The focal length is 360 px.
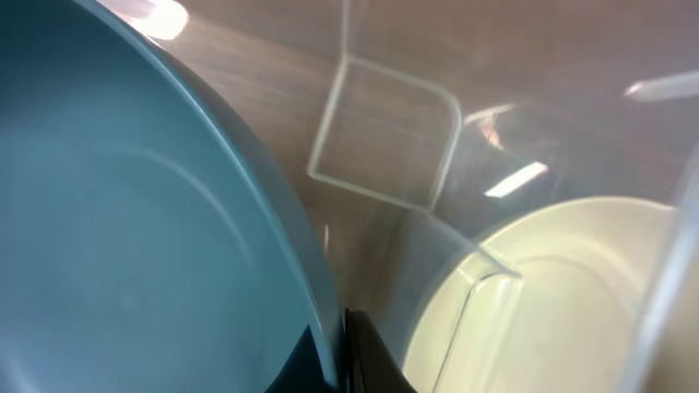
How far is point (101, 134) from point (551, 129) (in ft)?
0.754

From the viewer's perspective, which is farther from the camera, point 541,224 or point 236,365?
point 541,224

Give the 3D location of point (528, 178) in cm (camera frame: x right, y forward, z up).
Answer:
(11.1, 21.6, 1.0)

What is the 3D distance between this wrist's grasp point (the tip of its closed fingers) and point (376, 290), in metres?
0.124

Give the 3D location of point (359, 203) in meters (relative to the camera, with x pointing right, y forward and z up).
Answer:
(0.008, 0.209, -0.005)

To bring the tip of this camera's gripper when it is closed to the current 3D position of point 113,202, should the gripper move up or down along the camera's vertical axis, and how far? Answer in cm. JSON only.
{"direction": "up", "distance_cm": 3.2}

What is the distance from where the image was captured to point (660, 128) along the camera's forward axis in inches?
8.62

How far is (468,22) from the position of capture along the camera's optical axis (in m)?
0.204

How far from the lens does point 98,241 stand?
5.13 inches

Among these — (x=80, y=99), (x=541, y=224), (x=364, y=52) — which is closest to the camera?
(x=80, y=99)

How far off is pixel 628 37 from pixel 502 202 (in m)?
0.125

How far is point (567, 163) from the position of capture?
0.217 meters

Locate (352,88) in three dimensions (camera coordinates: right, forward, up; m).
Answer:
(0.003, 0.201, 0.060)

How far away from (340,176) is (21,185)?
13.9cm

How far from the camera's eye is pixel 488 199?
215 millimetres

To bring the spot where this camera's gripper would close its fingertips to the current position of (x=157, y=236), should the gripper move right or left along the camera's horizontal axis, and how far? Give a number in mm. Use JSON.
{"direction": "left", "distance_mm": 67}

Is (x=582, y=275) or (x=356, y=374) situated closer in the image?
(x=356, y=374)

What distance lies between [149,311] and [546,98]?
23.4 cm

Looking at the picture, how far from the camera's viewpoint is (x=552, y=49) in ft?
0.687

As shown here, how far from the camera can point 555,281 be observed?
6.79 inches

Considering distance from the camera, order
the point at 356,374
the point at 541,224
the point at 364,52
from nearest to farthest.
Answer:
the point at 356,374, the point at 541,224, the point at 364,52

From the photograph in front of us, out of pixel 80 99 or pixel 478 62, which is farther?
pixel 478 62

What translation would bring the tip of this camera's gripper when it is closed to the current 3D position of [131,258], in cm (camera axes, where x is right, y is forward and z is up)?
(-7.9, 3.5, 1.2)

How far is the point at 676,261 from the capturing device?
208mm

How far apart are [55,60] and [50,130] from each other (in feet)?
0.085

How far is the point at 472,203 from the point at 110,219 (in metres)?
0.184

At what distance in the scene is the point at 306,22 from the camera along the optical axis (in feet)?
0.646
